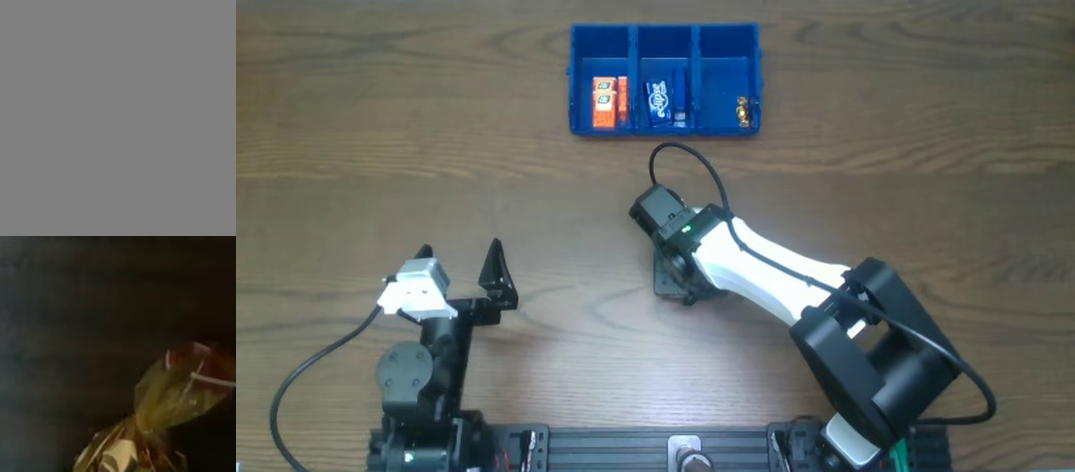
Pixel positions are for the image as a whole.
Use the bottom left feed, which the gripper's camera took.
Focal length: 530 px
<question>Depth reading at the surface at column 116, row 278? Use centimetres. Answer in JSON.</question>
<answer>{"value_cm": 7.8}</answer>
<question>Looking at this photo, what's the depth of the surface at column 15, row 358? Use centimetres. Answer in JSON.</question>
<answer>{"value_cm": 8.5}</answer>
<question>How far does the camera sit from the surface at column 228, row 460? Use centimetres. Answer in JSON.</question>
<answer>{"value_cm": 8.9}</answer>
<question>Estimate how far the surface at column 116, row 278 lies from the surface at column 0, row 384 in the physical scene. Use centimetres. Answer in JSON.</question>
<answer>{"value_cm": 2.6}</answer>
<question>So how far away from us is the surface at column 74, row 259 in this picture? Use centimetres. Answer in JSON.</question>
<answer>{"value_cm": 7.8}</answer>
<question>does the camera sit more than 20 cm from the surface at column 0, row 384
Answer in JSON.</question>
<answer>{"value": false}</answer>
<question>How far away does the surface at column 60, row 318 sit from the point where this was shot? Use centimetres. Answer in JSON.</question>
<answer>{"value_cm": 8.1}</answer>
